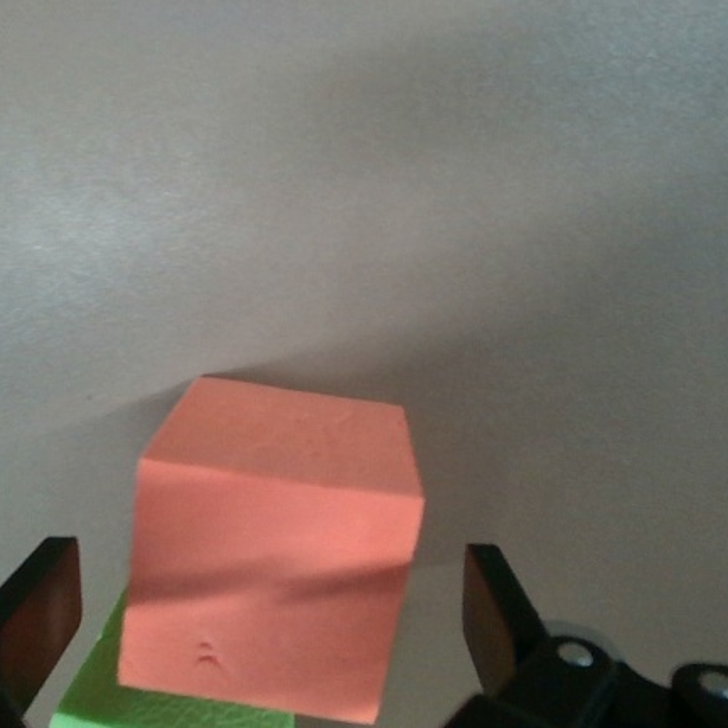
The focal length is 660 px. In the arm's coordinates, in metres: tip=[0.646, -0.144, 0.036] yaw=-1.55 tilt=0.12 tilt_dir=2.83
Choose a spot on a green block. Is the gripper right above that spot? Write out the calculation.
Green block: pixel (132, 695)
Spot straight below the gripper: (272, 577)
Error right in the picture: about -0.038 m
Error up in the picture: about -0.031 m
Picture right, in the arm's axes = (cos(yaw), sin(yaw)) = (cos(-1.55), sin(-1.55)) = (0.021, -1.000)
Picture up, in the arm's axes = (-sin(yaw), cos(yaw)) = (1.000, 0.021)
Move = error right * picture right + error up * picture up = -0.038 * (0.021, -1.000) + (-0.031) * (1.000, 0.021) = (-0.032, 0.037) m
New position = tip + move = (0.646, -0.144) + (-0.032, 0.037) = (0.614, -0.107) m
Distance to move = sqrt((-0.032)^2 + 0.037^2) = 0.049 m
Lined up (within 0.02 m)? 0.049 >= 0.02, so no
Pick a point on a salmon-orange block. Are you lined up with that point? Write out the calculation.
Salmon-orange block: pixel (273, 567)
Spot straight below the gripper: (272, 577)
Error right in the picture: about 0.002 m
Error up in the picture: about 0.014 m
Picture right, in the arm's axes = (cos(yaw), sin(yaw)) = (cos(-1.55), sin(-1.55)) = (0.021, -1.000)
Picture up, in the arm's axes = (-sin(yaw), cos(yaw)) = (1.000, 0.021)
Move = error right * picture right + error up * picture up = 0.002 * (0.021, -1.000) + 0.014 * (1.000, 0.021) = (0.014, -0.002) m
New position = tip + move = (0.646, -0.144) + (0.014, -0.002) = (0.660, -0.146) m
Distance to move = sqrt(0.014^2 + (-0.002)^2) = 0.014 m
Lined up (within 0.02 m)? 0.014 < 0.02, so yes
